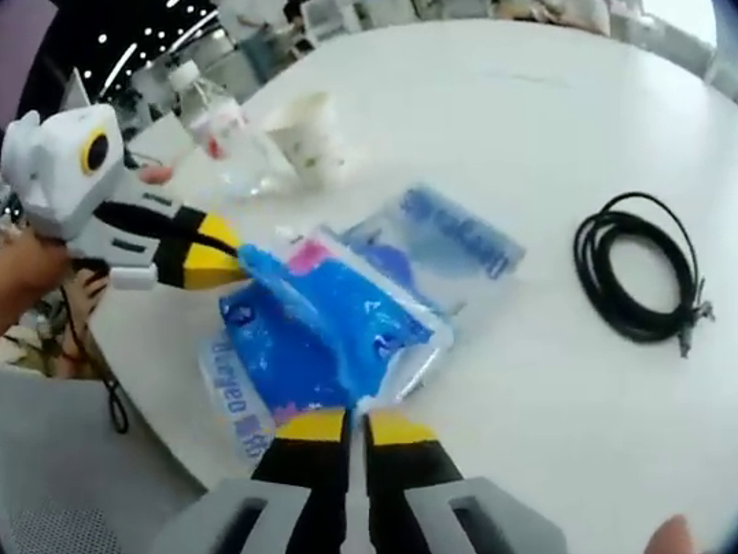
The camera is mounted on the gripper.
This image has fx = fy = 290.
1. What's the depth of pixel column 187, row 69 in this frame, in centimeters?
19.2
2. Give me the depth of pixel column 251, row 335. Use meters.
0.160
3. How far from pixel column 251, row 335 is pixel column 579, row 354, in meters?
0.195
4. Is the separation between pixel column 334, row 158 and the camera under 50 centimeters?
Yes.
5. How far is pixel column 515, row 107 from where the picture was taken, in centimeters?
27.5
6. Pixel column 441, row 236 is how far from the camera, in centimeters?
18.2
